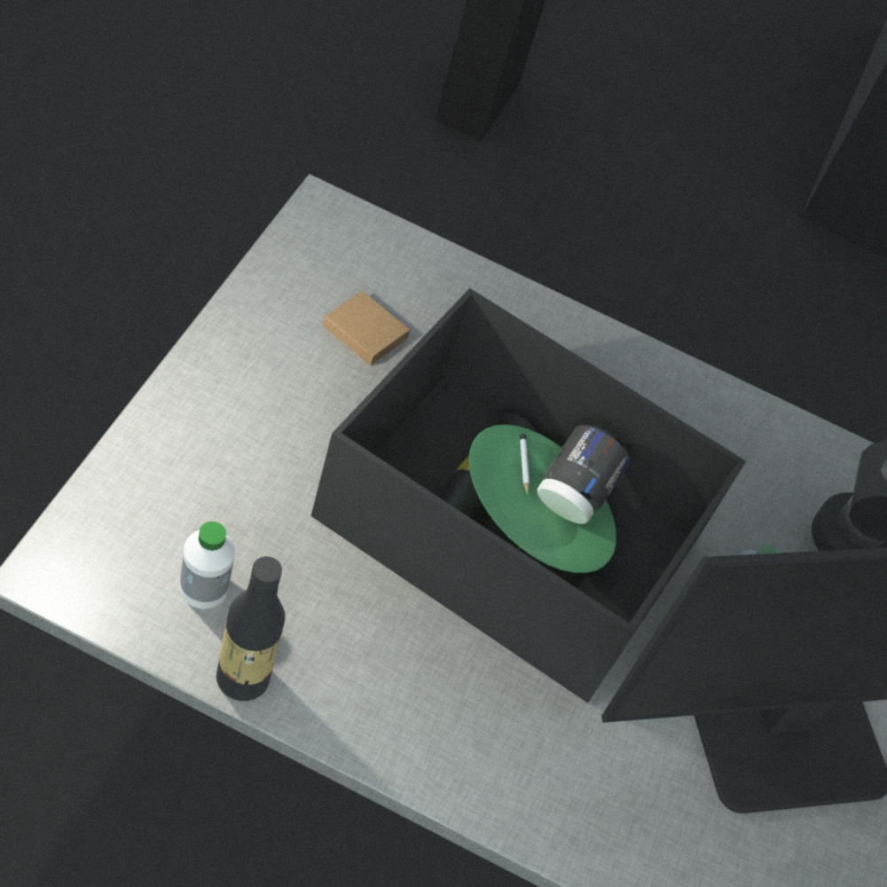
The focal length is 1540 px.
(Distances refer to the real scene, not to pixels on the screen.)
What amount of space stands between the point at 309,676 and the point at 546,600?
0.926ft

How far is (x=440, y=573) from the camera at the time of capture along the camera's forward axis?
70.76 inches

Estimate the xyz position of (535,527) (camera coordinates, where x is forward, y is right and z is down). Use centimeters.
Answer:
(185.6, 11.0, 10.1)

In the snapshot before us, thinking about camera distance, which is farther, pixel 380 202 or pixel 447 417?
pixel 380 202

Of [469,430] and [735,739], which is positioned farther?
[469,430]

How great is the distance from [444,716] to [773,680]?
0.368 metres

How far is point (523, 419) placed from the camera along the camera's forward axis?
1951 millimetres

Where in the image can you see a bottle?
(252,634)

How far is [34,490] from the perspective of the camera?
8.820 ft

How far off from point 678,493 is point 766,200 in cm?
179.1

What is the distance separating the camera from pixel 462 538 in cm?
173.0

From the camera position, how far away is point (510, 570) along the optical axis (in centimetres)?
171.8

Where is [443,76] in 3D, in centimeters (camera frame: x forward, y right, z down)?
(357.3, -0.1, -84.9)

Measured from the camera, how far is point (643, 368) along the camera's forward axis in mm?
2132

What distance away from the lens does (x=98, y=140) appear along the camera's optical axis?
322.0 cm

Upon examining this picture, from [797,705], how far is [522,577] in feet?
1.127

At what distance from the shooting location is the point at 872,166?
11.044 ft

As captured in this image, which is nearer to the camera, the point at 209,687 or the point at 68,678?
the point at 209,687
